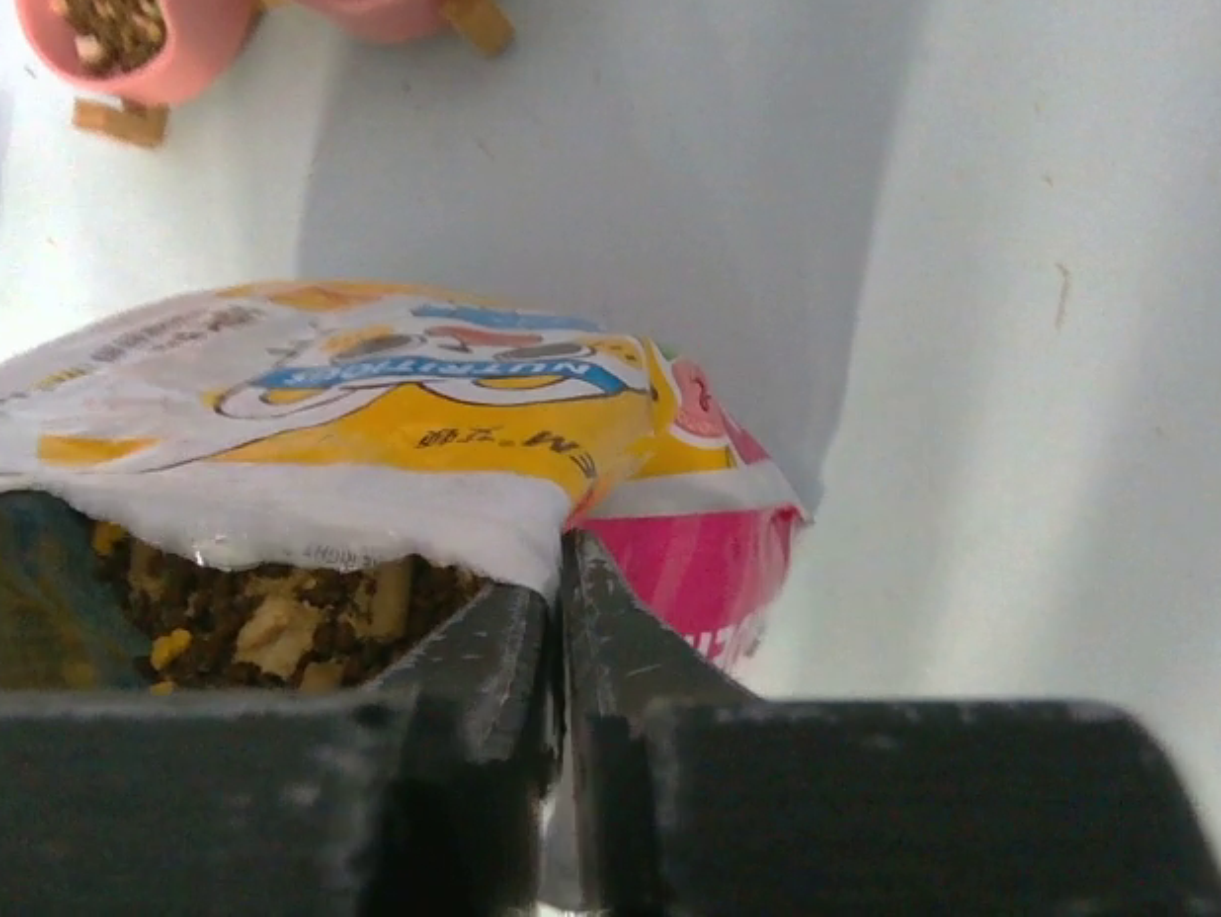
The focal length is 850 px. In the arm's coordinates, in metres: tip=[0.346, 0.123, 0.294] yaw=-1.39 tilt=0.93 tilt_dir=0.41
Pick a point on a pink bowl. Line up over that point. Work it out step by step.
Pink bowl: at (186, 62)
Going straight down, the gripper lands at: (723, 487)
Error right in the image ≈ -0.272 m
Error up in the image ≈ 0.220 m
Image right, in the arm's axes = (cos(yaw), sin(yaw)) = (cos(-1.39), sin(-1.39)) = (0.180, -0.984)
Image up, in the arm's axes = (-sin(yaw), cos(yaw)) = (0.984, 0.180)
Move = error right · image right + error up · image up = -0.272 · (0.180, -0.984) + 0.220 · (0.984, 0.180) = (0.168, 0.307) m
New position = tip + move = (0.346, 0.123) + (0.168, 0.307) = (0.514, 0.430) m
Length of the move = √(0.168² + 0.307²) = 0.350 m
Already lined up (within 0.02 m)? 0.350 ≥ 0.02, so no
